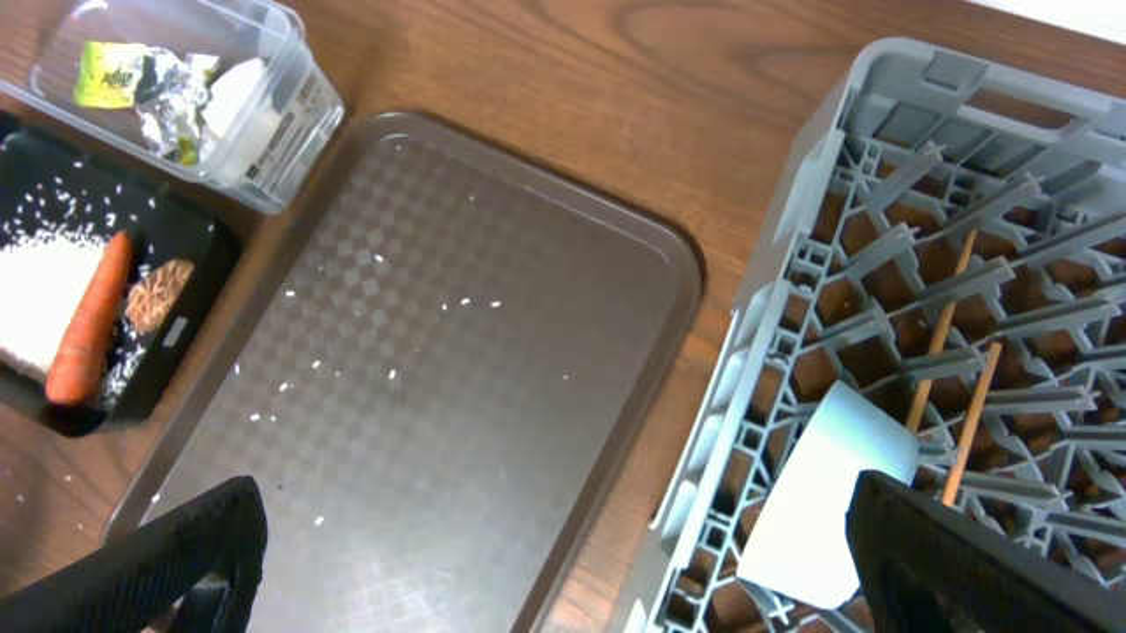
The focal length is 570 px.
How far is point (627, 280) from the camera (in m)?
0.414
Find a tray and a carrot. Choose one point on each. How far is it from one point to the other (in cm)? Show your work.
Tray: pixel (424, 414), depth: about 40.7 cm
Carrot: pixel (76, 370), depth: about 41.1 cm
Offset across the image: about 25.8 cm
Depth offset = 41.1 - 40.7 = 0.4 cm
Distance = sqrt(offset across the image^2 + depth offset^2) = sqrt(25.8^2 + 0.4^2) = 25.8 cm
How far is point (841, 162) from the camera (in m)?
0.411
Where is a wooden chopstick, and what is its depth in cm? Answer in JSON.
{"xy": [963, 458], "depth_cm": 35.3}
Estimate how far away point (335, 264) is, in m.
0.435
